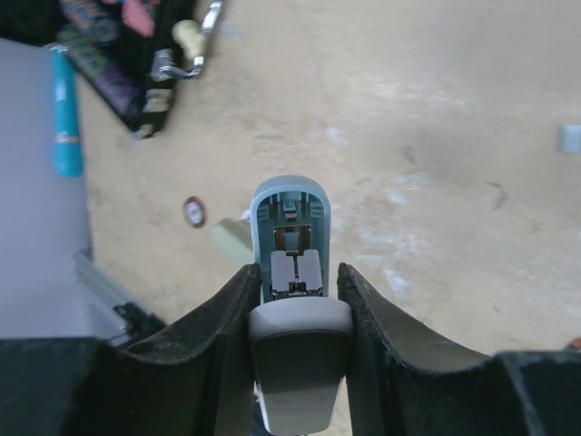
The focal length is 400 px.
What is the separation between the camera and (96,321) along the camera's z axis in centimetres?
79.1

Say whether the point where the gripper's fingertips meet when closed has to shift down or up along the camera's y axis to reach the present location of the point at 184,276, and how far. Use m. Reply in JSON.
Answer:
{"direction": "down", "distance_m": 0.053}

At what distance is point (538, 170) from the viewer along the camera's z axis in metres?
0.24

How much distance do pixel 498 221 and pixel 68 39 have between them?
545mm

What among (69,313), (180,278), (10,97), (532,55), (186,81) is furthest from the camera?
(69,313)

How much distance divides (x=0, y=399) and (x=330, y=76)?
32.7cm

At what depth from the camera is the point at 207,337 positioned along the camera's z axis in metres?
0.08

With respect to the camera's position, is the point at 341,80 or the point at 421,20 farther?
the point at 341,80

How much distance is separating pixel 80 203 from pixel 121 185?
0.20 m

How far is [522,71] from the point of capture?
23.7 centimetres

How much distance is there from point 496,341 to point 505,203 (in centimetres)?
10.4

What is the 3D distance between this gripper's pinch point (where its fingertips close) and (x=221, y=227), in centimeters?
24.4

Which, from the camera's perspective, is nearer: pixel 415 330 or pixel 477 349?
pixel 415 330

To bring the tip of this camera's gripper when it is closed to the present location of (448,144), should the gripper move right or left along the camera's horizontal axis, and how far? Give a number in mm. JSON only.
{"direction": "right", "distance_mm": 109}

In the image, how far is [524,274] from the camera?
262 mm

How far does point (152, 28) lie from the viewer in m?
0.40

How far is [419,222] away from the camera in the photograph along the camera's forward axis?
304mm

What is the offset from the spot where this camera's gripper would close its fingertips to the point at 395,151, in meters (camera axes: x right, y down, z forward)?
(0.078, -0.080, 0.156)

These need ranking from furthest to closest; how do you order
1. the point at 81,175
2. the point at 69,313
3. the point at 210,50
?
the point at 69,313, the point at 81,175, the point at 210,50

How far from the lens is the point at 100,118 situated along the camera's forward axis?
1.974ft

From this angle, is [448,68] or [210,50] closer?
[448,68]

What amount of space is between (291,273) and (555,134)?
0.674 ft

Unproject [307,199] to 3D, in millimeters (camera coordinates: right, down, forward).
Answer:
(6, -7, 142)

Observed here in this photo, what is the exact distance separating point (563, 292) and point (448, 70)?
16.6 centimetres

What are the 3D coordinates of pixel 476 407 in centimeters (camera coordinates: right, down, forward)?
(1.4, 1.5, 3.0)

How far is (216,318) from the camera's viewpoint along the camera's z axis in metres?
0.09

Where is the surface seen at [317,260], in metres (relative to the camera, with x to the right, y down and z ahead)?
(0.009, 0.014, 0.132)
